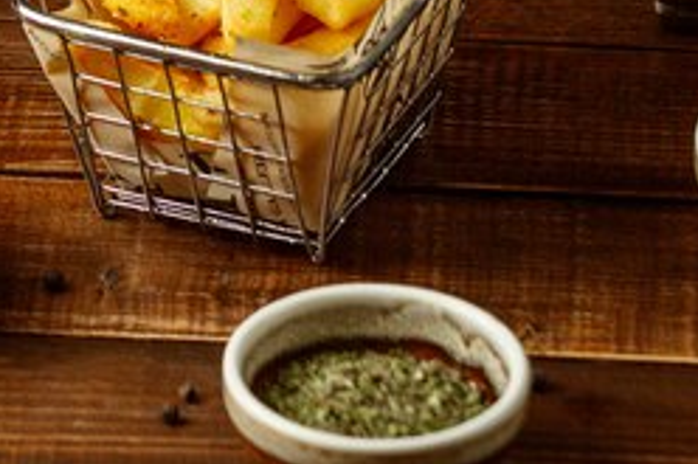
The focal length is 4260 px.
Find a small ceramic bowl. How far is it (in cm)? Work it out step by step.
Location: (375, 459)
Endpoints: (226, 395), (527, 403)
Apparent size = √((527 - 226)² + (403 - 395)²) = 301 px
True size ≈ 6.9 cm
Distance from the camera = focal length · true size / apparent size = 4260 · 6.9 / 301 = 97.7 cm
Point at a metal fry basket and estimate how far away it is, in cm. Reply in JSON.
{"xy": [268, 108], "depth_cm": 104.3}
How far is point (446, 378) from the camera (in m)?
1.002
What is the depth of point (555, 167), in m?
1.126
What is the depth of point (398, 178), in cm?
111.9
